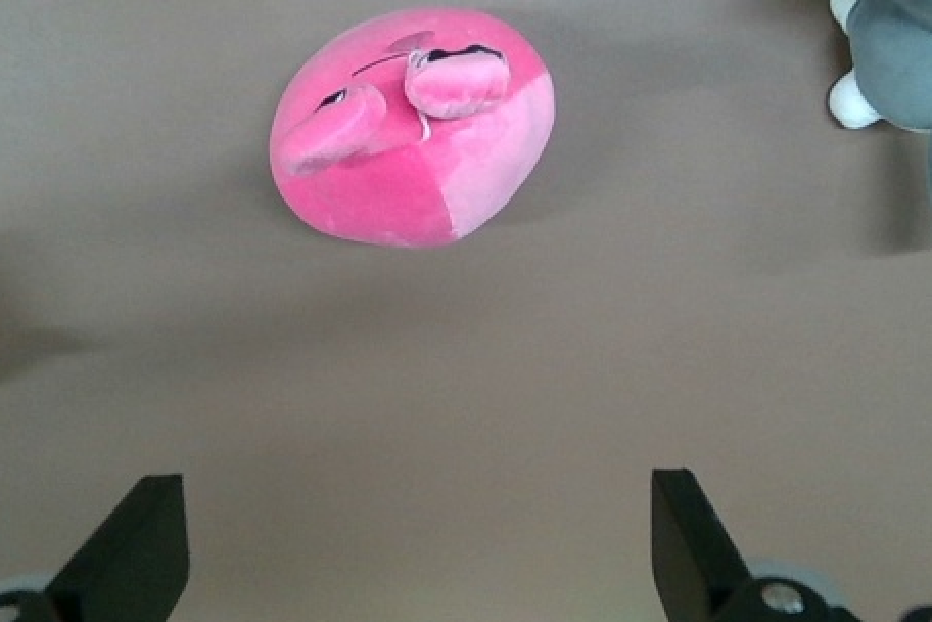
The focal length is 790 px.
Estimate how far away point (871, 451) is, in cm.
63.4
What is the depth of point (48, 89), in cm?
58.2
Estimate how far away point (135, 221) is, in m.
0.601
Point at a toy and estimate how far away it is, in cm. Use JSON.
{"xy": [411, 127], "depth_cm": 43.4}
